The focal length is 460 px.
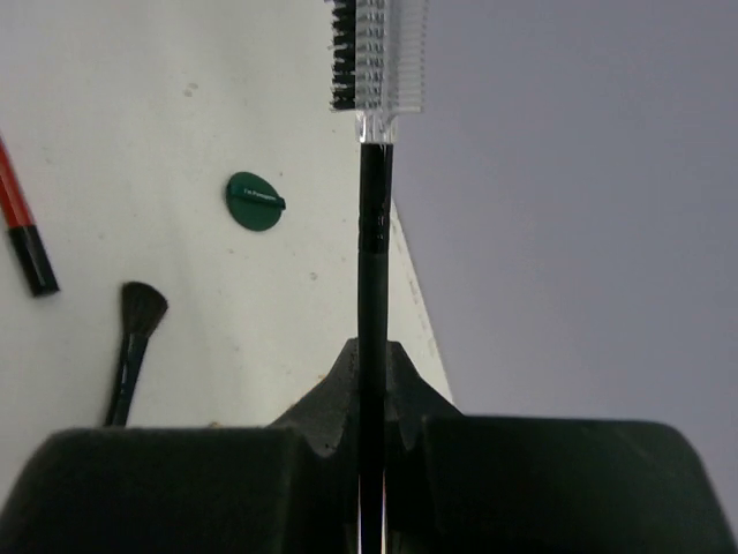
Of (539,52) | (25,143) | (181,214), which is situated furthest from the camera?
(539,52)

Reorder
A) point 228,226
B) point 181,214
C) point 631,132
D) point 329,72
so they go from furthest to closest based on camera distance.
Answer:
point 329,72 → point 631,132 → point 228,226 → point 181,214

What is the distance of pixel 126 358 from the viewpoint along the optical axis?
279 mm

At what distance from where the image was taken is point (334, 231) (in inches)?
17.81

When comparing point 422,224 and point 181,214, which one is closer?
point 181,214

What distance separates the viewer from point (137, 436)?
0.113 feet

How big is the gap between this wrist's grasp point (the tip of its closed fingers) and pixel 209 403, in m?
0.20

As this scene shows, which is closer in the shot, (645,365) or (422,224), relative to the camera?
(645,365)

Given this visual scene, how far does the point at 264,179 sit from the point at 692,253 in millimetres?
373

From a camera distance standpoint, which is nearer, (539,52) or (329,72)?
(539,52)

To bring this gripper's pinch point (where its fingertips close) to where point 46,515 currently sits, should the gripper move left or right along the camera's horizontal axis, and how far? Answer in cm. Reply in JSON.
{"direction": "left", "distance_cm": 2.0}

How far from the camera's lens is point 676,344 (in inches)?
15.26

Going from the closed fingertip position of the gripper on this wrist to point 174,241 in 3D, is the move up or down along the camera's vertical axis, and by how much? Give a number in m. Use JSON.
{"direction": "up", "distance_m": 0.051}

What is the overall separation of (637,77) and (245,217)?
1.169 ft

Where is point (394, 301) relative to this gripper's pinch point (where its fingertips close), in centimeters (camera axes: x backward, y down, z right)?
(-33.1, -0.1, 2.3)

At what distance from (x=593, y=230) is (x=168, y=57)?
1.336 feet

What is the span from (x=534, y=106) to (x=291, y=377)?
346 mm

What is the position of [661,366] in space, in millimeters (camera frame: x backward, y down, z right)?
(-396, 76, 253)

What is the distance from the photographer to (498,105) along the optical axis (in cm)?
46.9

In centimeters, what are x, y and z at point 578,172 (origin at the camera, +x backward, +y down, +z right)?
(-42.6, -10.2, 19.2)

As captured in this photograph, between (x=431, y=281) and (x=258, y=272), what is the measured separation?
0.23 m

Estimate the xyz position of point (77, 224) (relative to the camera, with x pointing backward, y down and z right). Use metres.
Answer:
(-0.287, -0.036, -0.189)

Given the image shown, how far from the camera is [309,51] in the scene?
0.53 m

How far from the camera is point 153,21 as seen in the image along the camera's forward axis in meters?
0.38

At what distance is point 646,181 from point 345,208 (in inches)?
11.05

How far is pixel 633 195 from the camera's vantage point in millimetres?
398

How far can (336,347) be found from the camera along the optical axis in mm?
403
